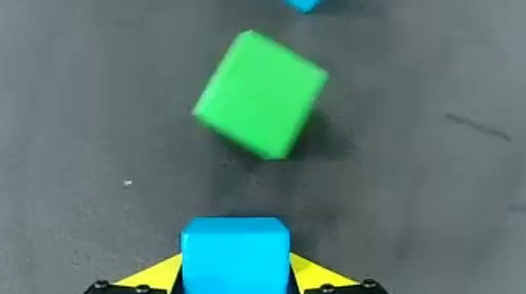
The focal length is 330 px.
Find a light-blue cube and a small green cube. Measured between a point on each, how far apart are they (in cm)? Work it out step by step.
Light-blue cube: at (235, 258), depth ≈ 8.2 cm
Small green cube: at (263, 89), depth ≈ 9.5 cm
Gap in the image plane ≈ 4.7 cm
Depth gap = 9.5 - 8.2 = 1.3 cm
Straight-line distance = sqrt(gap in the image plane^2 + depth gap^2) = sqrt(4.7^2 + 1.3^2) = 4.9 cm
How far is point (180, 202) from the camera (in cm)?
12.0
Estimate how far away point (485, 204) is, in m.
0.129
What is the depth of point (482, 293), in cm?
12.6
